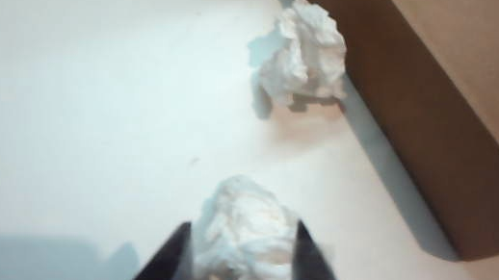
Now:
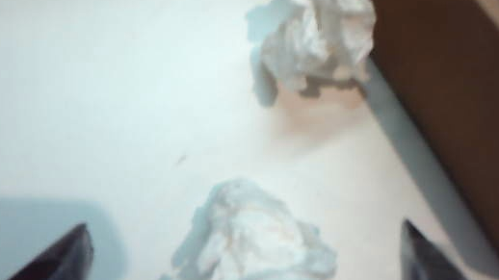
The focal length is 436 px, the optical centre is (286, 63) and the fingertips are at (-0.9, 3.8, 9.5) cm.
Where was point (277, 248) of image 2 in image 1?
[265, 224]
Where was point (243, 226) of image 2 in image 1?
[240, 208]
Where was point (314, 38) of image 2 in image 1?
[297, 64]
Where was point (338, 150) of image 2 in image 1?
[320, 154]
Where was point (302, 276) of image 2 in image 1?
[281, 241]
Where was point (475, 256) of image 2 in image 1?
[430, 242]
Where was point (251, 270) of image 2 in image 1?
[245, 239]
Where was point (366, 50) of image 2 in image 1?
[339, 73]
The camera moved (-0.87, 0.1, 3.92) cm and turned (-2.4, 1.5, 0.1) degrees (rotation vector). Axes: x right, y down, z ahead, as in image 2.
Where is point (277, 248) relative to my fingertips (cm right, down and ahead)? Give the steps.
In image 1: (265, 224)
Lens distortion: small
Without the rotation = (265, 224) rotated by (2.4, -1.5, -0.1) degrees = (254, 204)
Disparity in y = 204 - 248 = -44 px
Pixels from centre = 204 - 63 = 141 px
Depth = (focal length × move down - pixels from centre × move ahead) / disparity = (436 × 0.1 - 141 × 3.92) / (-44) = (43.6 - 552.72) / (-44) = -509.12 / (-44) = 11.6 cm
Right of the camera = (x - centre x) × depth / focal length = (277 - 286) × 11.6 / 436 = -0.2 cm
Down from the camera = (y - centre y) × depth / focal length = (248 - 63) × 11.6 / 436 = 4.9 cm
Offset = (right, down, depth) - fingertips = (-0.2, 4.9, 11.6) - (-0.9, 3.8, 9.5) = (0.7, 1.1, 2.1) cm
If I closed now, would that point be between the fingertips? no
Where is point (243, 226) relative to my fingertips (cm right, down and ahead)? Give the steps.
In image 1: (240, 208)
Lens distortion: small
Without the rotation = (240, 208) rotated by (2.4, -1.5, -0.1) degrees = (229, 188)
Disparity in y = 188 - 226 = -38 px
Pixels from centre = 188 - 63 = 125 px
Depth = (focal length × move down - pixels from centre × move ahead) / disparity = (436 × 0.1 - 125 × 3.92) / (-38) = (43.6 - 490) / (-38) = -446.4 / (-38) = 11.7 cm
Right of the camera = (x - centre x) × depth / focal length = (243 - 286) × 11.7 / 436 = -1.2 cm
Down from the camera = (y - centre y) × depth / focal length = (226 - 63) × 11.7 / 436 = 4.4 cm
Offset = (right, down, depth) - fingertips = (-1.2, 4.4, 11.7) - (-0.9, 3.8, 9.5) = (-0.3, 0.6, 2.2) cm
If I closed now, would that point be between the fingertips? no
